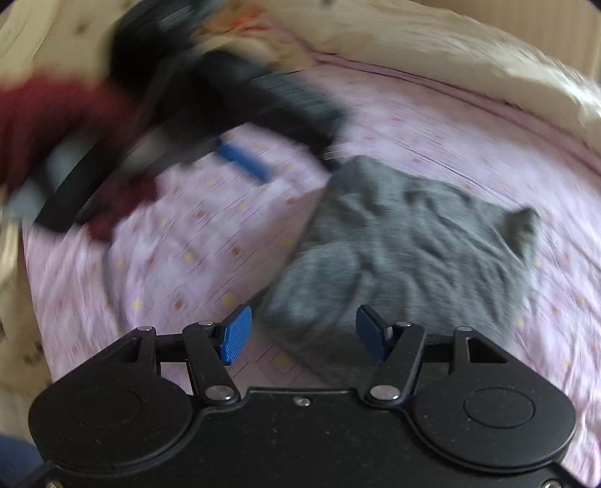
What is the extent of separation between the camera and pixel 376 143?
350mm

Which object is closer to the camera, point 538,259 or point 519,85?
point 538,259

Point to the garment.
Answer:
(406, 240)

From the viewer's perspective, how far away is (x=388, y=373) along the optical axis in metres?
0.065

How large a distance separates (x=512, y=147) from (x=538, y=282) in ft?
0.812

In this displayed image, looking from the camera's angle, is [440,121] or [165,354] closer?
[165,354]

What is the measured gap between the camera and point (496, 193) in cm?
27.9

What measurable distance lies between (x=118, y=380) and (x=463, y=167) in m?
0.383

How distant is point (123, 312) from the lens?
0.244 metres

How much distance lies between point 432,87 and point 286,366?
56.4 centimetres

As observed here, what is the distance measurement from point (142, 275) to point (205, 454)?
280mm

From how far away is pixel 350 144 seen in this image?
35.3cm

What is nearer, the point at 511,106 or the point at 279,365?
the point at 279,365

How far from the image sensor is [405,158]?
12.95 inches

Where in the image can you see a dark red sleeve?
[49, 124]

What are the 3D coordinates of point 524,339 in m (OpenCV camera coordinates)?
(0.197, 0.083, 0.183)

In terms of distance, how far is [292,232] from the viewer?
0.277m

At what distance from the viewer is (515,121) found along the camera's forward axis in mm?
382

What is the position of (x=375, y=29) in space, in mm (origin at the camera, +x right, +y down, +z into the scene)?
(165, -511, 496)
